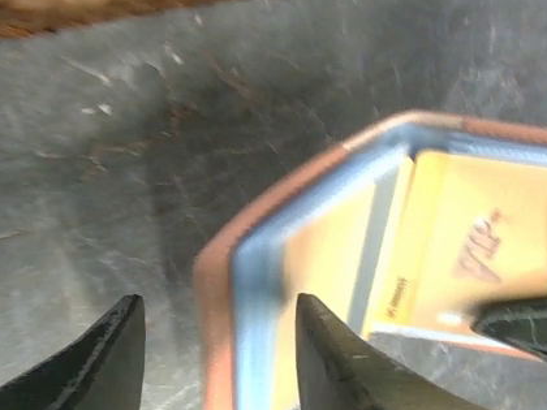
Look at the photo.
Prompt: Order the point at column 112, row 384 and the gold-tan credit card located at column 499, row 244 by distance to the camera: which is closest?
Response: the point at column 112, row 384

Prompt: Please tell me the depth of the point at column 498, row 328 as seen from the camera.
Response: around 20.2 cm

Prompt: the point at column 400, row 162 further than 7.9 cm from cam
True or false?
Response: true

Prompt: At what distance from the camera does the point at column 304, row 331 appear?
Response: around 12.8 cm

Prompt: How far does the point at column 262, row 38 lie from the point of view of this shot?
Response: around 21.5 cm

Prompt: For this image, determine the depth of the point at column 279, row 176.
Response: around 23.3 cm

